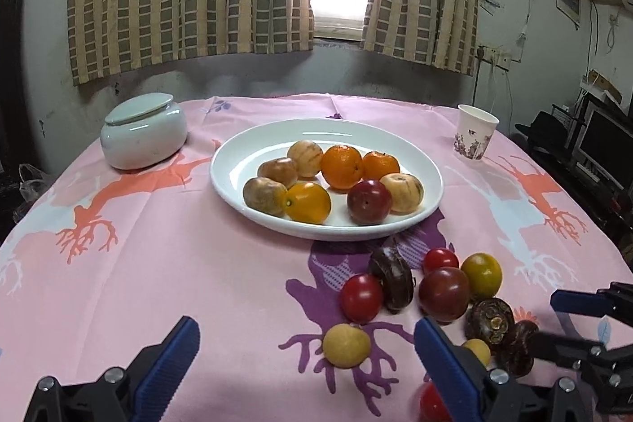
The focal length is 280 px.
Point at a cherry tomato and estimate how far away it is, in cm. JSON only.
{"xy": [362, 295], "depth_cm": 17.3}
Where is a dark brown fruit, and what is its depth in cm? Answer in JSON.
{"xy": [386, 264], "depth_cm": 17.5}
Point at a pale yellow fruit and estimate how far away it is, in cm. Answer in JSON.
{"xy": [346, 345], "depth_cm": 14.8}
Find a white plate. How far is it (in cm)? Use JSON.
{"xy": [237, 161], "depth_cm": 31.0}
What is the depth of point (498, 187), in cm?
32.9
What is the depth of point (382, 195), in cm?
22.9
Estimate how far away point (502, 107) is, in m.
0.958
